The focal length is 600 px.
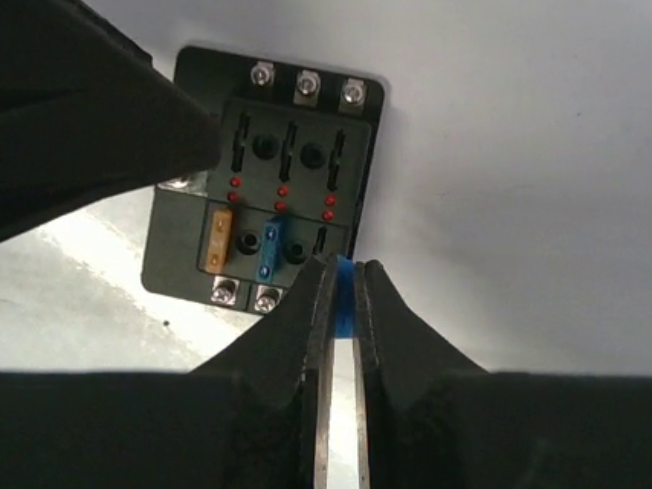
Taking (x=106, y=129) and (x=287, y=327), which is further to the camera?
(x=106, y=129)

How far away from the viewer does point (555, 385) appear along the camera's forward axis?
0.110ft

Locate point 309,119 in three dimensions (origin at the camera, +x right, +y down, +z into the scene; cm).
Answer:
(-0.5, -3.8, 18.0)

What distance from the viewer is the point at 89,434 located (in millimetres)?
33

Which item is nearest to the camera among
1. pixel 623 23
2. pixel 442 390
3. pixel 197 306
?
pixel 442 390

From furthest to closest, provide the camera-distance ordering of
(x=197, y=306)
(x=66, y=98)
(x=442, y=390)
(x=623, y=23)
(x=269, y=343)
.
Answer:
(x=197, y=306), (x=623, y=23), (x=66, y=98), (x=269, y=343), (x=442, y=390)

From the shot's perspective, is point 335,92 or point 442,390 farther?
point 335,92

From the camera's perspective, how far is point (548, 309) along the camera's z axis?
19.5 cm

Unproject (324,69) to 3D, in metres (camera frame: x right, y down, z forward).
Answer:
(0.000, -0.057, 0.194)

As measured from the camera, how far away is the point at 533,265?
0.19 metres

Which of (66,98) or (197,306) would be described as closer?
(66,98)

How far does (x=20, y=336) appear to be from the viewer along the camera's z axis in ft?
0.74

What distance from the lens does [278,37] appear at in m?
0.19

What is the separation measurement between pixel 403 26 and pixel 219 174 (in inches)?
2.99

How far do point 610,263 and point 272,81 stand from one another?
12.4 centimetres

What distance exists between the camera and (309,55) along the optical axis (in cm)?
19.4

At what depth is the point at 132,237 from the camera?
213mm

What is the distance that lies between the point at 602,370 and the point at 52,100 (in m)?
0.18

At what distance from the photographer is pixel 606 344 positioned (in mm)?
194

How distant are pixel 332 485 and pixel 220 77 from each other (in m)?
0.15

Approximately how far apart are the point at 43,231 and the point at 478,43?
6.44 inches

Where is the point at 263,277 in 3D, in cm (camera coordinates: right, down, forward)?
(-1.9, 1.0, 19.1)

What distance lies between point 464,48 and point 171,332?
0.14 meters
